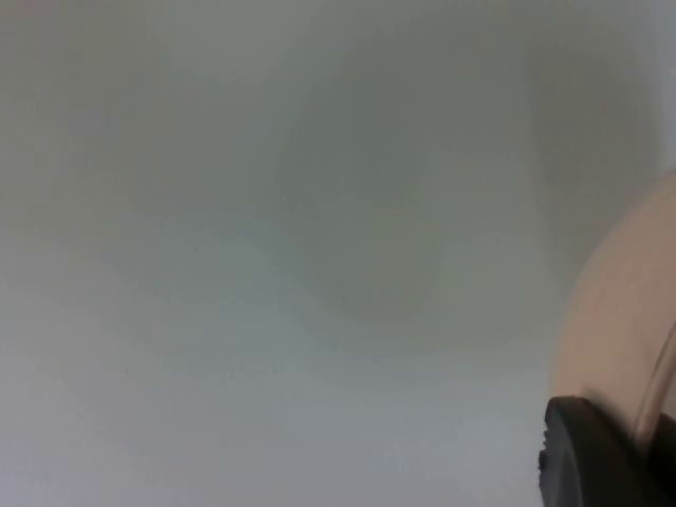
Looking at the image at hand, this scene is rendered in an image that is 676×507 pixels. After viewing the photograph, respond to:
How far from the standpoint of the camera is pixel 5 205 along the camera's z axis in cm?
21.2

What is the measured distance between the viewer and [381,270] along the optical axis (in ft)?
0.767

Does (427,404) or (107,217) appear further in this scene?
(427,404)

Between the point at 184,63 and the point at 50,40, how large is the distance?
4.1 cm

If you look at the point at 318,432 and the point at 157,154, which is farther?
the point at 318,432

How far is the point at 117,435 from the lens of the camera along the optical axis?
230 millimetres

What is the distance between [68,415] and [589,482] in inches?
7.47

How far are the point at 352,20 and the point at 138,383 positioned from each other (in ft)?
0.476

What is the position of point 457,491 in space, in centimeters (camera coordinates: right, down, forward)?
(4.5, 8.8, 25.4)

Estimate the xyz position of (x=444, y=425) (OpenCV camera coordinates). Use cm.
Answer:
(3.9, 6.1, 24.9)

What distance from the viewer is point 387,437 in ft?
0.807

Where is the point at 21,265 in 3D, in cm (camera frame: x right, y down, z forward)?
(-10.6, 0.0, 21.6)

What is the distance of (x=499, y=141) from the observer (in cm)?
23.4

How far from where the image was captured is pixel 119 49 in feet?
0.689

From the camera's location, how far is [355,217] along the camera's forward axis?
0.230m

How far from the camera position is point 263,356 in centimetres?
23.3

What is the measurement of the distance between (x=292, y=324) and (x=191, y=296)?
3.7 cm

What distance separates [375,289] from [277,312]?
3.6 cm

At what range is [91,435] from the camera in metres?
0.228

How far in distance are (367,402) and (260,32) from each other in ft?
0.447

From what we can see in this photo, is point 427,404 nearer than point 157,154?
No
